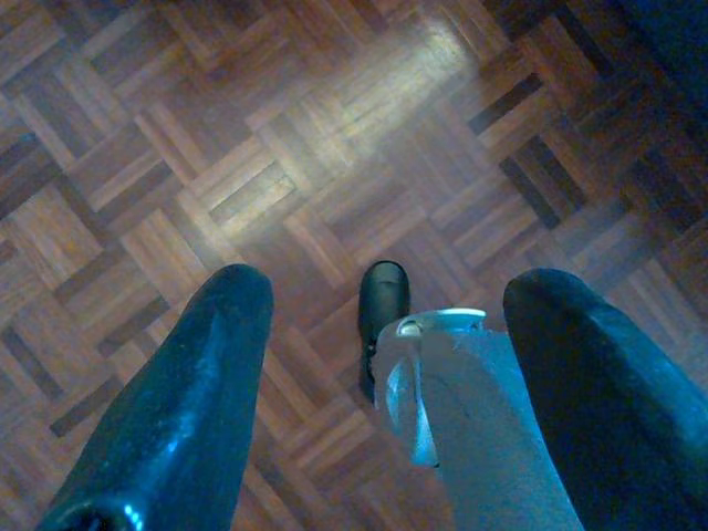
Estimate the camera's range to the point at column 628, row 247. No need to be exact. About 65 centimeters.
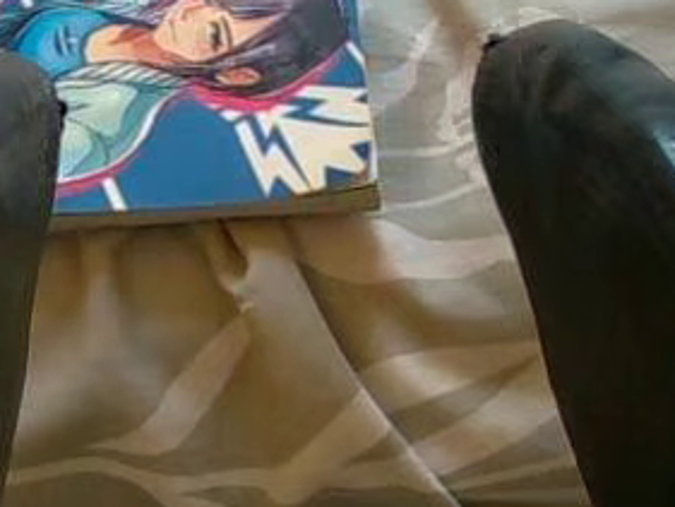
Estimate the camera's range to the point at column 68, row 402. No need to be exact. About 23 centimeters.
